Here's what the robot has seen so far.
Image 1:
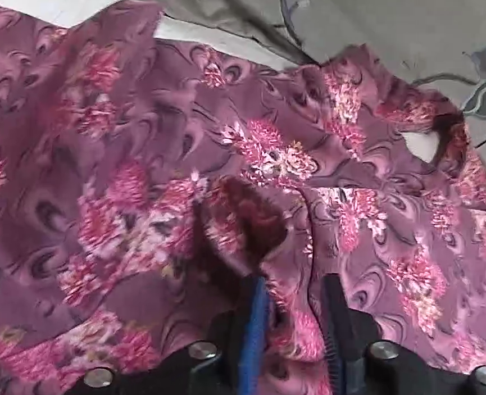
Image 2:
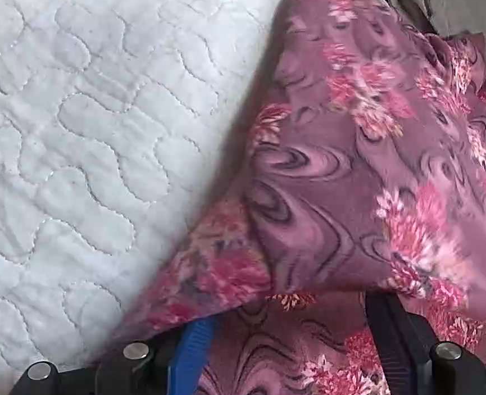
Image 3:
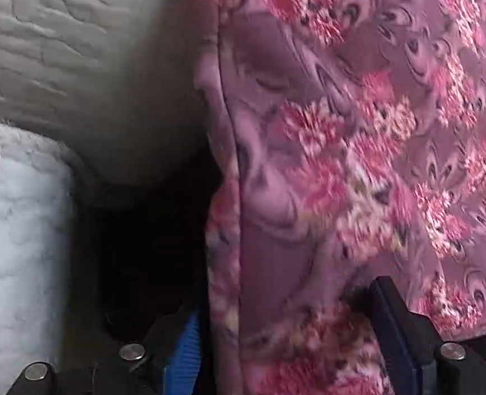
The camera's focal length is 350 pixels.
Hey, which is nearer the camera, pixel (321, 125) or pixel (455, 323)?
Pixel (321, 125)
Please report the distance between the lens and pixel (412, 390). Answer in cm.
6.9 centimeters
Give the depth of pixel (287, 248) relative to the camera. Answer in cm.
10.6 centimeters
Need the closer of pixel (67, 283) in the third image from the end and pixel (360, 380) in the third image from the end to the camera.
Pixel (360, 380) in the third image from the end
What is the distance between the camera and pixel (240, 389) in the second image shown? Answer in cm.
11.1 centimeters
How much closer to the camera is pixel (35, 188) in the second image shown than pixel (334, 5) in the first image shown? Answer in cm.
11.4 centimeters
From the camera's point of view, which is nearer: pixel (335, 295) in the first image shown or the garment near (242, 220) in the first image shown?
Pixel (335, 295) in the first image shown
